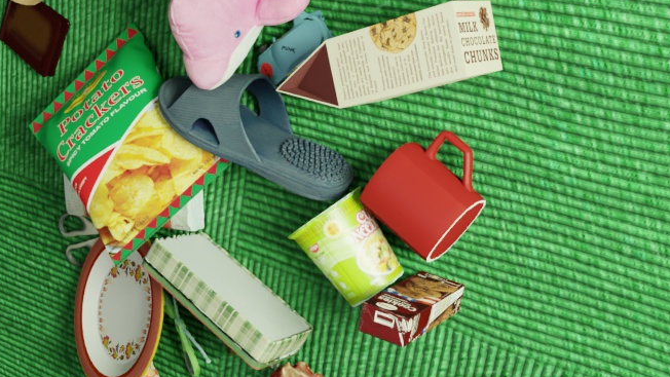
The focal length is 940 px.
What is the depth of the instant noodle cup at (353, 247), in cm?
104.9
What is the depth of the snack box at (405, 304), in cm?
98.8
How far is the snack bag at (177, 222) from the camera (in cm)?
125.1
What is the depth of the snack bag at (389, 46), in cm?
96.6
